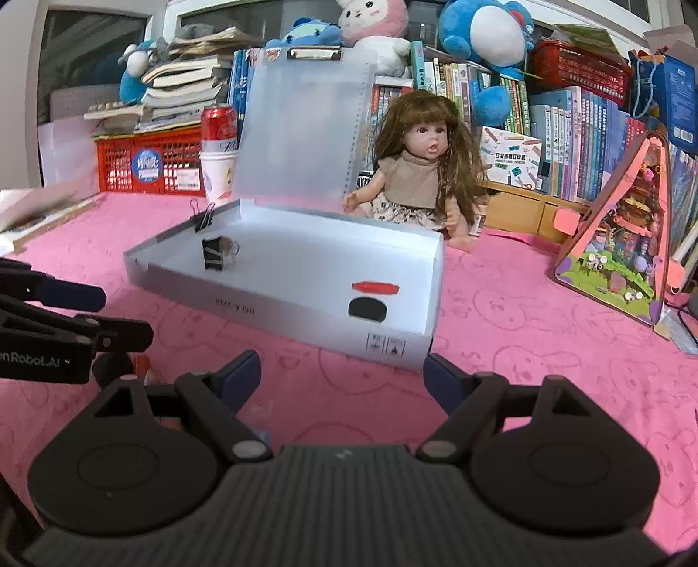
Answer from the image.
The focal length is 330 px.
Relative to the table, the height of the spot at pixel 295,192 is 32 millimetres.
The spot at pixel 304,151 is 100 millimetres above the table.
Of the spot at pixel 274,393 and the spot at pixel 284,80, the spot at pixel 284,80 is higher.
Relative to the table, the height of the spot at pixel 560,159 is 165 millimetres.
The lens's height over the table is 164 millimetres.
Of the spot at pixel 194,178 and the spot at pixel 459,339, the spot at pixel 459,339 is lower.
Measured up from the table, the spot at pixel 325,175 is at 64 millimetres.
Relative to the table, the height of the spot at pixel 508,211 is 46 millimetres.
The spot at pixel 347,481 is 111 millimetres above the table.
